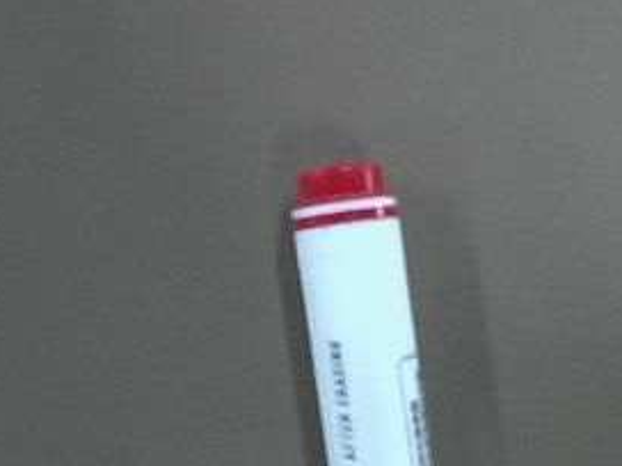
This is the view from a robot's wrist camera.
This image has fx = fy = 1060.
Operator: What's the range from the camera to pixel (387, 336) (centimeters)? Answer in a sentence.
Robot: The camera is 15.4 cm from pixel (387, 336).
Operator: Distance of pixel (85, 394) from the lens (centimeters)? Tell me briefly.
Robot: Somewhere near 17.0 cm.
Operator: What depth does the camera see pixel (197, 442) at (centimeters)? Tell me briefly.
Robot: Approximately 16.8 cm.
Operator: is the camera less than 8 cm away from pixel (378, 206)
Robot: Nope.
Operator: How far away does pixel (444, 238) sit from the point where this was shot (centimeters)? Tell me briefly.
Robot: Somewhere near 16.6 cm.
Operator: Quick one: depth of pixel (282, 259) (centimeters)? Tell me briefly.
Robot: Approximately 16.8 cm.
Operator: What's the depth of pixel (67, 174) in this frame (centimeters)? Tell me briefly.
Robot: Roughly 17.1 cm.
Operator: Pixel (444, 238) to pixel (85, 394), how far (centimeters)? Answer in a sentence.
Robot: That's roughly 6.0 cm.
